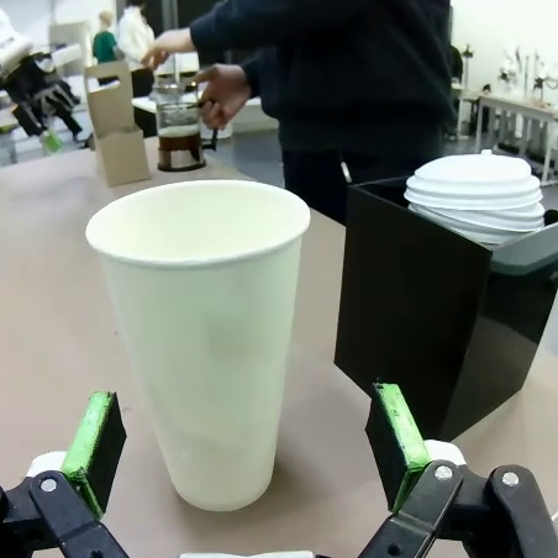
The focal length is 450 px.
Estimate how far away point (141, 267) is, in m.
0.146
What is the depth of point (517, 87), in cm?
398.6
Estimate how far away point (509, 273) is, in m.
0.198
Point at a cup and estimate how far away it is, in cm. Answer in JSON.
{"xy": [199, 338], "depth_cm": 15.9}
